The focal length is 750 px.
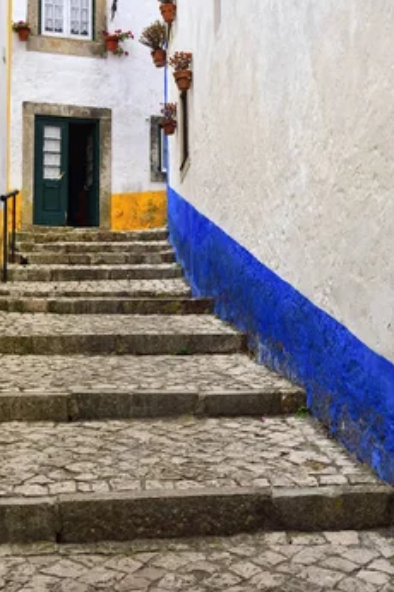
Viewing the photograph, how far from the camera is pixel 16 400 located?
14.1 ft

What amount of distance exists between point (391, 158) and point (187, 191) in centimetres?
598

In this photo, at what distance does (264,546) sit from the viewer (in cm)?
306

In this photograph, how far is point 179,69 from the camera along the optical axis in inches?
347

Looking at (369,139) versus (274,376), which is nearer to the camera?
(369,139)

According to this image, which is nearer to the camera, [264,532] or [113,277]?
[264,532]

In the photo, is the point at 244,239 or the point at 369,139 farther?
the point at 244,239

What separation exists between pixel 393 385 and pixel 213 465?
36.6 inches

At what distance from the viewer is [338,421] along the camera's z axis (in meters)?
3.93

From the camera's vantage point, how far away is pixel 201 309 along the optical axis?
278 inches

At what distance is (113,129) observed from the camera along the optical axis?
13.1 meters

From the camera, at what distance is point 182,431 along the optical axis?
13.5 feet

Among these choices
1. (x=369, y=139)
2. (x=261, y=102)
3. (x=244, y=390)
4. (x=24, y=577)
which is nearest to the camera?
(x=24, y=577)

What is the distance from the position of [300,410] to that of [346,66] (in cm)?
197

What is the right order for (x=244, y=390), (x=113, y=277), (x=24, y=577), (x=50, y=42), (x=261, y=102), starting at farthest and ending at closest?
(x=50, y=42) > (x=113, y=277) > (x=261, y=102) > (x=244, y=390) > (x=24, y=577)

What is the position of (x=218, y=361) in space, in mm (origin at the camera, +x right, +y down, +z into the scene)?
(156, 471, 5513)

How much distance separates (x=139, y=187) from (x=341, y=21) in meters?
9.81

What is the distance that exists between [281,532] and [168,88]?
9164 millimetres

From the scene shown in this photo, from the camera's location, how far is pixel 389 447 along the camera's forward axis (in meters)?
3.27

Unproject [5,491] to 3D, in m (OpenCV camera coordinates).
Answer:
(-0.80, 0.82, 3.21)

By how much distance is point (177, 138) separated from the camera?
402 inches

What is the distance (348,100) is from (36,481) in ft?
7.53

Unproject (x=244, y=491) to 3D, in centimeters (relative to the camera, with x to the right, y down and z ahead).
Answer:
(20, 82, 321)
